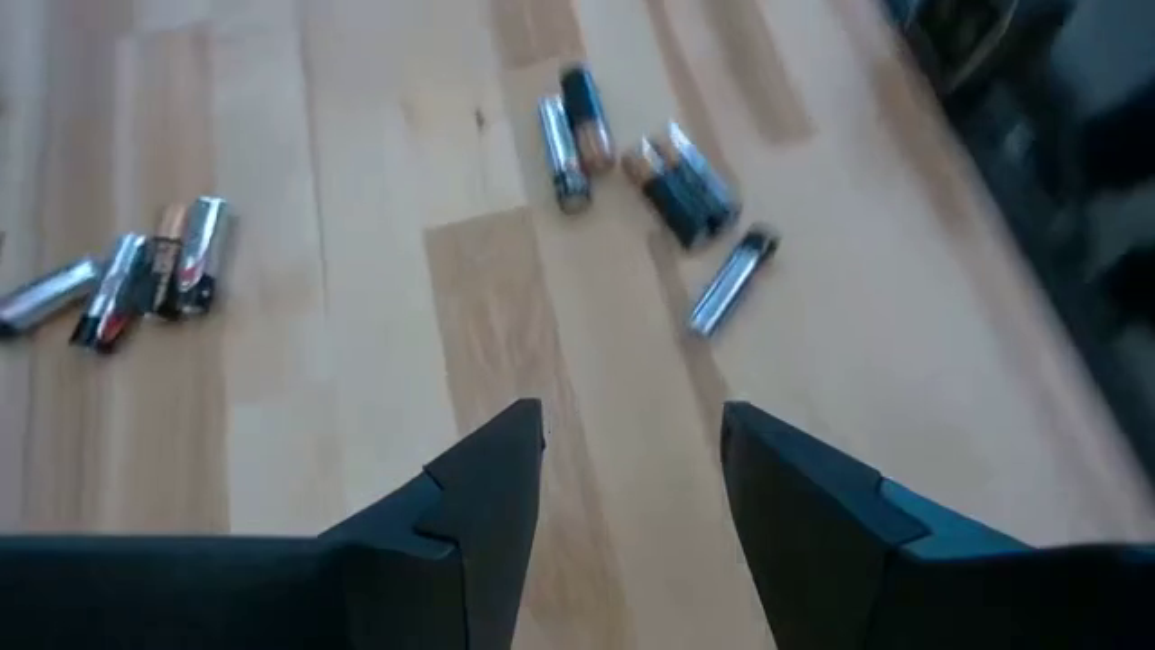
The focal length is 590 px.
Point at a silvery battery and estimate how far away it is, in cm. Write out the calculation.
Position in the image: (210, 219)
Edge pixels: (189, 315), (214, 197)
Span in the image = √((214 − 189)² + (315 − 197)²) = 121 px
Physical span ≈ 5.1 cm
Depth = focal length × physical span / span in the image = 590 × 5.1 / 121 = 24.9 cm
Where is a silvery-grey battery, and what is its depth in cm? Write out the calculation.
Position in the image: (755, 246)
Edge pixels: (694, 330), (771, 228)
Span in the image = √((771 − 694)² + (330 − 228)²) = 128 px
Physical span ≈ 5.3 cm
Depth = focal length × physical span / span in the image = 590 × 5.3 / 128 = 24.4 cm
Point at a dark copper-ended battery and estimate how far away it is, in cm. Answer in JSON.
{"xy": [580, 91], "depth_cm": 25.3}
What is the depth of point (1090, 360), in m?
0.22
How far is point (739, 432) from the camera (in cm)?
9.5
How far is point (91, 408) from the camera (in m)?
0.23
